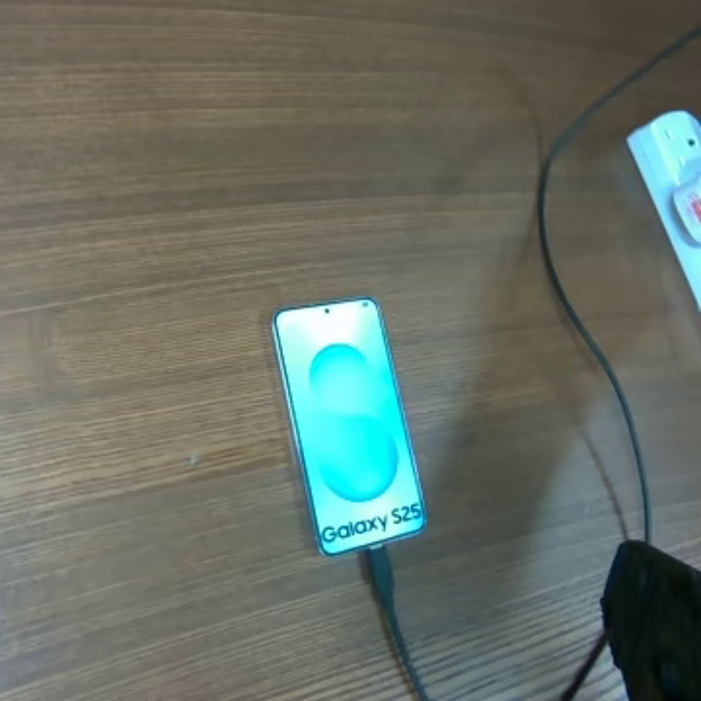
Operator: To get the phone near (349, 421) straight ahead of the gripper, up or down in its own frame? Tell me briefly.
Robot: It's down.
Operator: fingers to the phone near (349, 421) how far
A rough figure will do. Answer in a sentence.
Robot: Distance from the claw tips to the phone near (349, 421) is estimated at 284mm.
